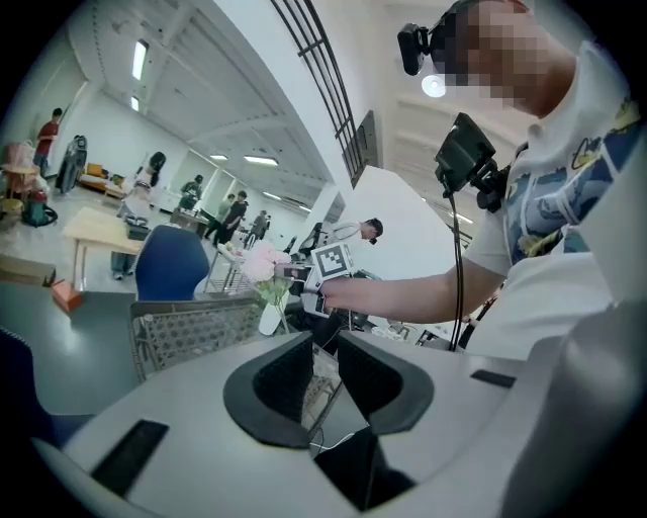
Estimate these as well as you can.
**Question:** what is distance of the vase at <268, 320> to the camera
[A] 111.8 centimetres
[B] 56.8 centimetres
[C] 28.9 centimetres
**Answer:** [B]

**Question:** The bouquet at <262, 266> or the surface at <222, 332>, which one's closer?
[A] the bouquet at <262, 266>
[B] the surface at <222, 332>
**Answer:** [A]

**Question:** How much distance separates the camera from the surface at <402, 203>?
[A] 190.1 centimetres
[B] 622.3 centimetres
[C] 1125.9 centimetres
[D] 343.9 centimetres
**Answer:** [D]

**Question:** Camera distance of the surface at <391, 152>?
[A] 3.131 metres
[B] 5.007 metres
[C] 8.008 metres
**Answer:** [B]

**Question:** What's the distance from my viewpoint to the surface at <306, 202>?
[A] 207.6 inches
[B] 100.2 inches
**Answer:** [A]

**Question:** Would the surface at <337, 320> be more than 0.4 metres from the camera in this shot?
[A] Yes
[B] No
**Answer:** [A]

